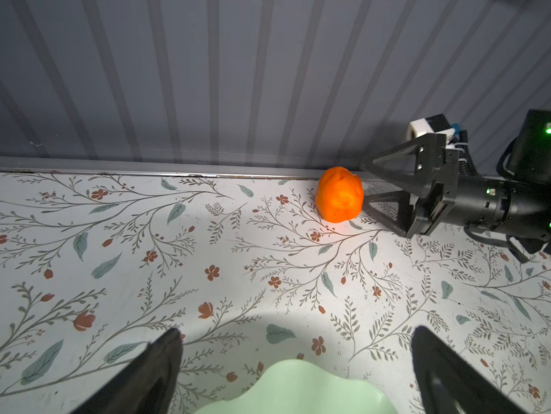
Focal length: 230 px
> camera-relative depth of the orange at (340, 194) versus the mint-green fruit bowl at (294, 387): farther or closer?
farther
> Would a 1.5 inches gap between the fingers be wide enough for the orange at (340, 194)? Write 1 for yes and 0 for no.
0
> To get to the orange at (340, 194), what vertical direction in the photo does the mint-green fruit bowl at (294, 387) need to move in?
up
